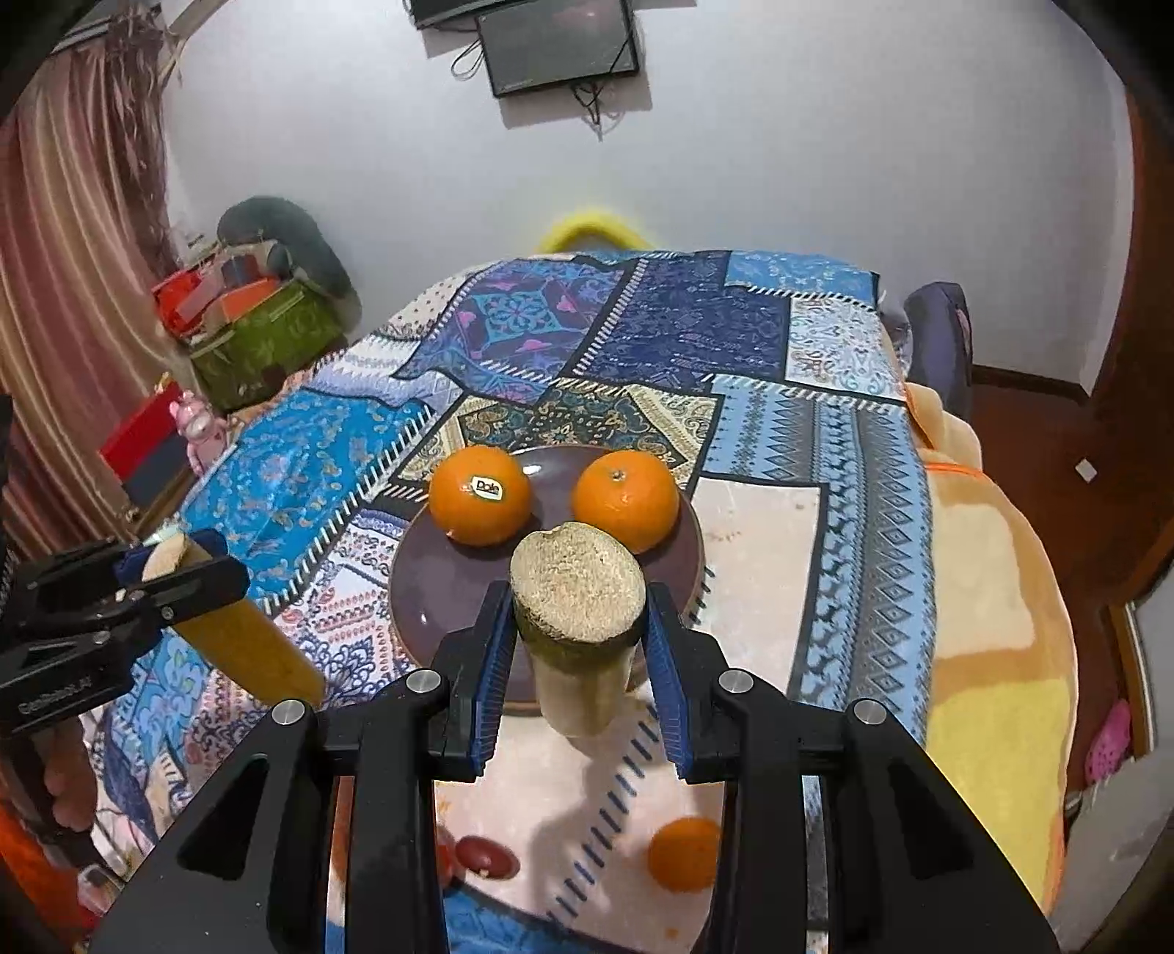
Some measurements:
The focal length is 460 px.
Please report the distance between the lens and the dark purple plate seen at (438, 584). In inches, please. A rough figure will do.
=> 11 in
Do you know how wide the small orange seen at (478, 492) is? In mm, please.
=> 63 mm
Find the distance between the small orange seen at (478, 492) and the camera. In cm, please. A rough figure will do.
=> 26 cm
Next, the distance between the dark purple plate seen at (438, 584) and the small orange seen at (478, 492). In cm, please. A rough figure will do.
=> 7 cm
